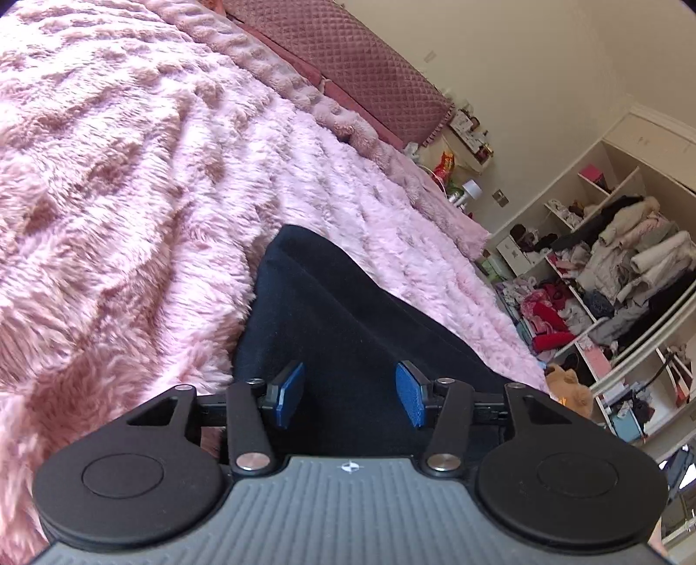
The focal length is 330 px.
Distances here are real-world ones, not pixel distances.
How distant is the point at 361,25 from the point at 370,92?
483mm

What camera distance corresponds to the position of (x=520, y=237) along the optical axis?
8.653 ft

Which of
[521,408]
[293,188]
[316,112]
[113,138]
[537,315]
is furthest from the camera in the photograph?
[537,315]

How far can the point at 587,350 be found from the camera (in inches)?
66.33

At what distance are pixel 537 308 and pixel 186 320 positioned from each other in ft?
8.024

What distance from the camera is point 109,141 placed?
6.82 inches

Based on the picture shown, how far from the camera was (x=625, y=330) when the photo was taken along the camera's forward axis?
4.947ft

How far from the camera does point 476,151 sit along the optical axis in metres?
2.068

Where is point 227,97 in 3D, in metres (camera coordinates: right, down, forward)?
(-0.189, -0.298, 0.418)

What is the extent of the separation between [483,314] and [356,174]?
345 mm

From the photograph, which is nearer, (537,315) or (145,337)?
(145,337)

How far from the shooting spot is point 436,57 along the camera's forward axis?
1832 millimetres

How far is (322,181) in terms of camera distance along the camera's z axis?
0.430m

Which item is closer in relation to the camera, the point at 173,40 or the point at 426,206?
the point at 173,40

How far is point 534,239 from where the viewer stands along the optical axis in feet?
8.578

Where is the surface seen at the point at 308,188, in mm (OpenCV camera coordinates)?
(-49, -119, 373)

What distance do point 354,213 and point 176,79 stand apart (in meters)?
0.311

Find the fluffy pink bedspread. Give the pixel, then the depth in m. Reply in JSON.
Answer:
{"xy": [131, 181], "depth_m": 0.184}
